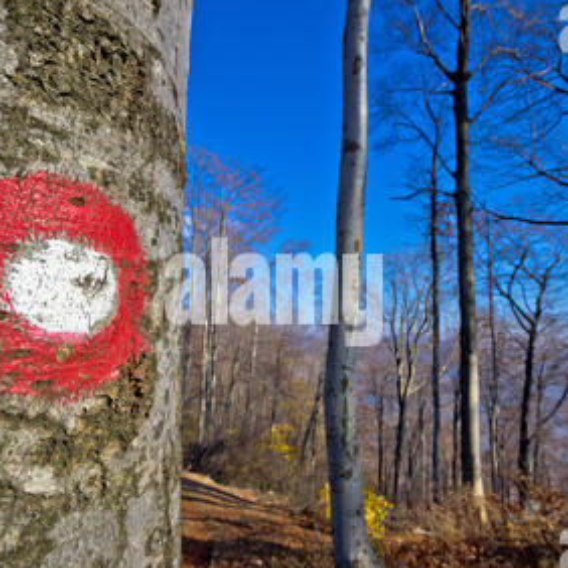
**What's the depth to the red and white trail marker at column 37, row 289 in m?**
That's 0.219 m.

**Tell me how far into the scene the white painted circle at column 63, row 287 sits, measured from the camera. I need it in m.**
The camera is 0.222 m from the white painted circle at column 63, row 287.

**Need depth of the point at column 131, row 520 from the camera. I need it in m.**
It's about 0.222 m away.

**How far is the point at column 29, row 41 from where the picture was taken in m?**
Looks like 0.218 m.

